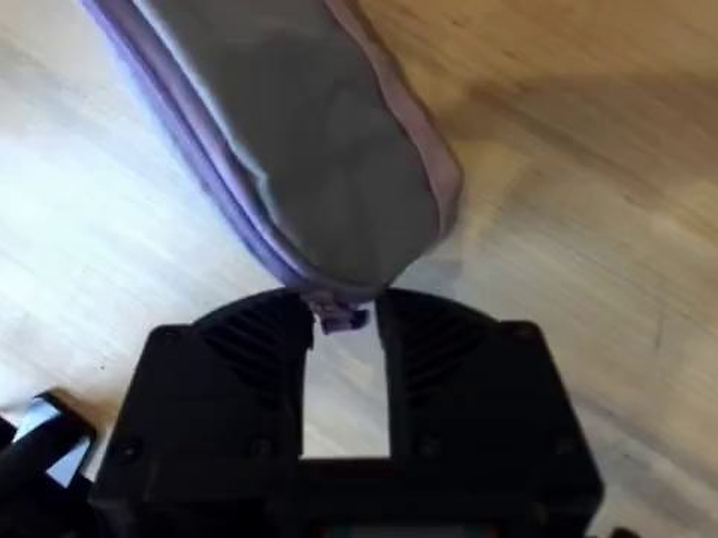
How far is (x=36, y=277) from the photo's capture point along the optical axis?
1.012 ft

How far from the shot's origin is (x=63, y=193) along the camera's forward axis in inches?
11.44

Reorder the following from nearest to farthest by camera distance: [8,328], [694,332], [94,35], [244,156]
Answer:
[244,156] < [694,332] < [94,35] < [8,328]

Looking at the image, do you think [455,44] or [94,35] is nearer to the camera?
[455,44]

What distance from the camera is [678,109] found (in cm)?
21.5

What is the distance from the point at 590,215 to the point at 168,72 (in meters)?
0.17

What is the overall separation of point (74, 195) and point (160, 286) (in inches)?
2.69

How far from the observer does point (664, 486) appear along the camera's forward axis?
252 millimetres

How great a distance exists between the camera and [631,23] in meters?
0.21

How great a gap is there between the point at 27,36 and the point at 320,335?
215 mm

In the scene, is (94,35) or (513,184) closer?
(513,184)

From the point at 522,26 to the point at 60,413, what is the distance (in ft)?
1.05

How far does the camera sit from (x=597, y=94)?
22.0 cm

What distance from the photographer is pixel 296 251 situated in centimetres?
17.1

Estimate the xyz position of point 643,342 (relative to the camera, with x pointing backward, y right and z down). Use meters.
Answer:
(-0.239, 0.122, 0.032)

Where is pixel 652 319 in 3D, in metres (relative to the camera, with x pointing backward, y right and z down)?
(-0.236, 0.124, 0.021)

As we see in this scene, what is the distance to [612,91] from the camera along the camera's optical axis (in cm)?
21.8

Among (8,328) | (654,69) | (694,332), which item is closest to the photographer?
(654,69)

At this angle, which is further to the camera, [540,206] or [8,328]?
[8,328]

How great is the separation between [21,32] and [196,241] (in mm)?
141

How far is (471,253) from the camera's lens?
0.810ft

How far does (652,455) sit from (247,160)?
0.22 m

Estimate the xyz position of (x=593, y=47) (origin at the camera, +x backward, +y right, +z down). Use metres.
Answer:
(-0.216, 0.091, -0.087)
